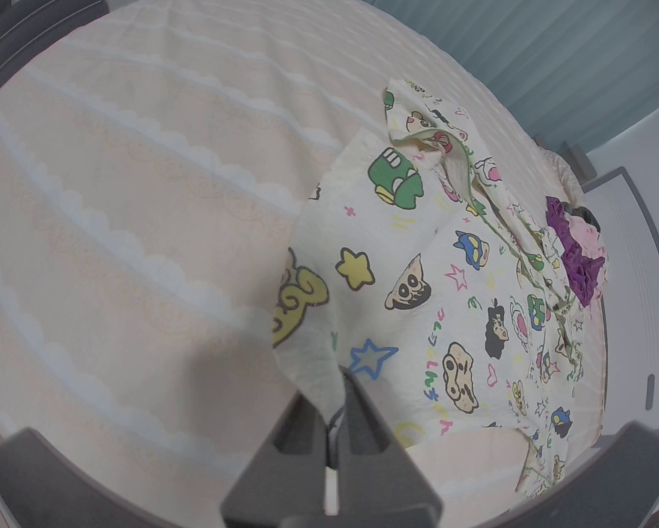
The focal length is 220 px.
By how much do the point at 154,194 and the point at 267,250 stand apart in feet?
0.265

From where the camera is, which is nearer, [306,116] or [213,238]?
[213,238]

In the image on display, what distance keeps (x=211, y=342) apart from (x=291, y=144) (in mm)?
147

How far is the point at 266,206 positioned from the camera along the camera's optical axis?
0.133 m

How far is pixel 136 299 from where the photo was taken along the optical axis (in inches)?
3.55

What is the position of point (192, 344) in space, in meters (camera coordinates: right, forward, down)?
(-0.069, 0.096, 0.041)

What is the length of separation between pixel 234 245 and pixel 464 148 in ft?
0.827

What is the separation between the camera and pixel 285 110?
163 millimetres

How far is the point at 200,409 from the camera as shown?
0.288 feet

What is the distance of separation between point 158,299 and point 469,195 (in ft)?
0.903

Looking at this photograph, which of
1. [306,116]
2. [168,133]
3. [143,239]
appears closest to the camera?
[143,239]

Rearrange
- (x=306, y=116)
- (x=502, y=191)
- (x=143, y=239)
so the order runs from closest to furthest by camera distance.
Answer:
(x=143, y=239) → (x=306, y=116) → (x=502, y=191)

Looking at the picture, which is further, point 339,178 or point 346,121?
point 346,121

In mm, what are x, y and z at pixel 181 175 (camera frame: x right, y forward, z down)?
(-95, 117, -56)

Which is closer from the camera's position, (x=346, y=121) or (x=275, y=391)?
(x=275, y=391)

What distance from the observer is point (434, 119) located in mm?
223

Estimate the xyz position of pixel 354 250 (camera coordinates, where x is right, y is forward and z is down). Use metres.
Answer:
(0.015, 0.125, -0.008)

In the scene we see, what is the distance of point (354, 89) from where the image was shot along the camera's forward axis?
0.216 meters

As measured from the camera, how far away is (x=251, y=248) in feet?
0.402

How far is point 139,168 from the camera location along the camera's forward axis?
0.348 ft

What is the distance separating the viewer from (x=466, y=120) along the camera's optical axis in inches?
9.25

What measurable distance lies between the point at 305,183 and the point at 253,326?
10.0 cm

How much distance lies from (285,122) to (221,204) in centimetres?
9.4
